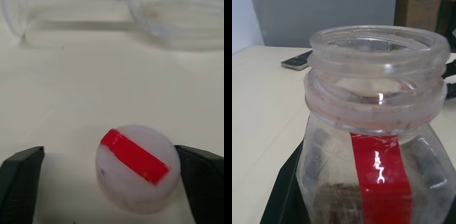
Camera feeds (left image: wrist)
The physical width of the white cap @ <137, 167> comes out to 3.4 cm.
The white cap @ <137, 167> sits 8.4 cm from the camera.
